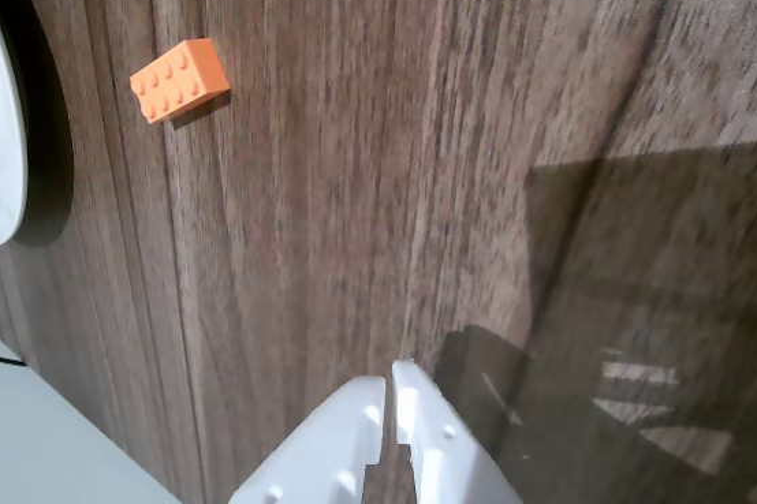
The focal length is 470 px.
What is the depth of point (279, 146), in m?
0.151
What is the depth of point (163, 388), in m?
0.244
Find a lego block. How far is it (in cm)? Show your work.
Pixel: (186, 77)
Edge pixels: (165, 54), (192, 107)
Size in pixels = sqrt((192 - 165)^2 + (107 - 54)^2) = 59 px
Real size: about 1.9 cm
Distance = focal length * real size / size in pixels = 470 * 1.9 / 59 = 15.1 cm
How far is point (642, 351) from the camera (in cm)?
10.9
